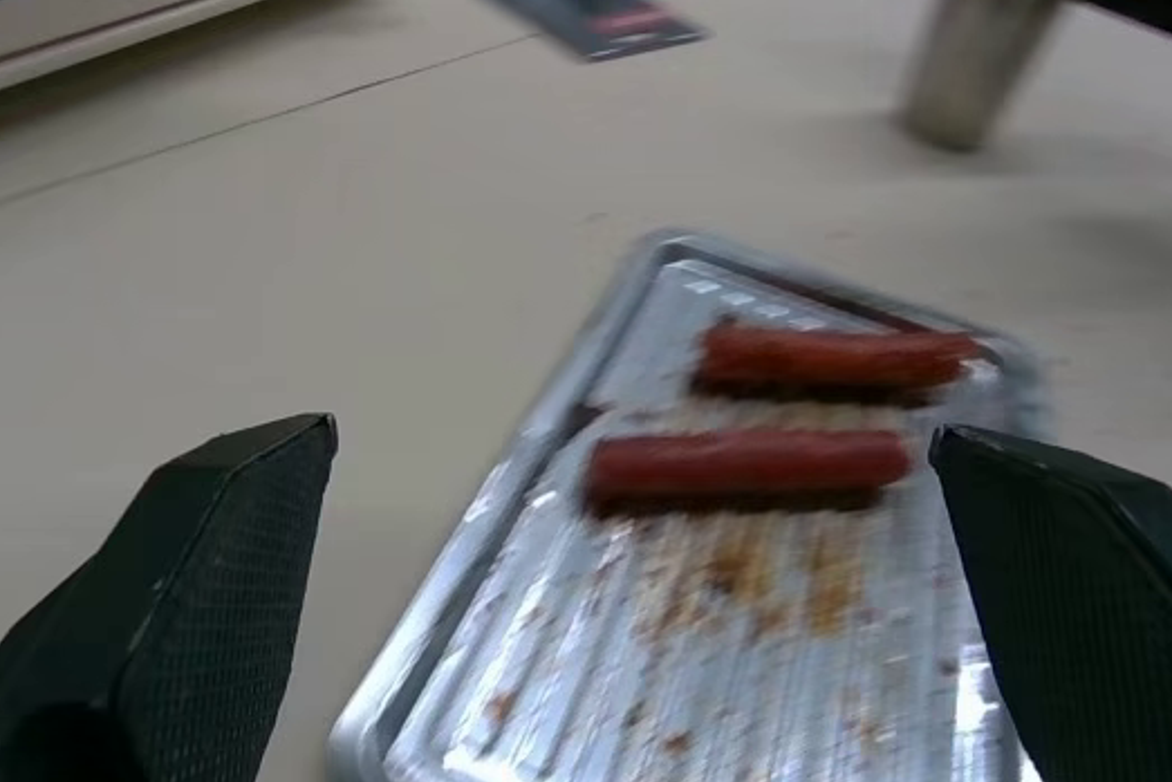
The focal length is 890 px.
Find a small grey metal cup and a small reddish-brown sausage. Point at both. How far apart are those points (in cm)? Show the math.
Small grey metal cup: pixel (1000, 1), depth ≈ 39.8 cm
Small reddish-brown sausage: pixel (731, 464), depth ≈ 23.7 cm
Gap across the image ≈ 25.2 cm
Depth gap = 39.8 - 23.7 = 16.1 cm
Straight-line distance = sqrt(gap across the image^2 + depth gap^2) = sqrt(25.2^2 + 16.1^2) = 29.9 cm
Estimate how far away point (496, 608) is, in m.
0.20
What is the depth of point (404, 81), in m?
0.40
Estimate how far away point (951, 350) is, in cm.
28.6
